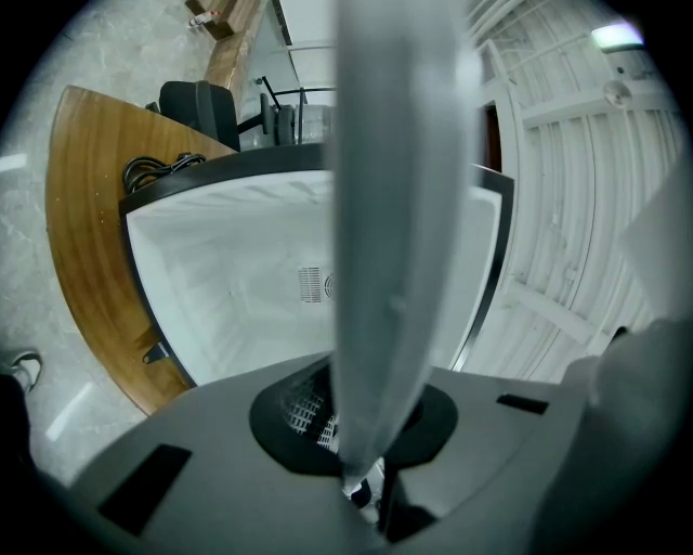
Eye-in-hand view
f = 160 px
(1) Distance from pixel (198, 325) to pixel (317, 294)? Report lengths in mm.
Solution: About 246 mm.
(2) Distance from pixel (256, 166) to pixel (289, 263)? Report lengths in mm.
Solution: About 245 mm.
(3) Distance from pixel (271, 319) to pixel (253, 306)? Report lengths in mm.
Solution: About 54 mm.
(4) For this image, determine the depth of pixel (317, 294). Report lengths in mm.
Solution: About 364 mm.
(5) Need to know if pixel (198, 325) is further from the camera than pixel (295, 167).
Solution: Yes.
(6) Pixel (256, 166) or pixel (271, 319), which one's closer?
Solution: Pixel (256, 166).
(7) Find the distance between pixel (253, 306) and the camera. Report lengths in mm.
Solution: About 364 mm.
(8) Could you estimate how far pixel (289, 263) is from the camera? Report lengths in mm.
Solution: About 335 mm.
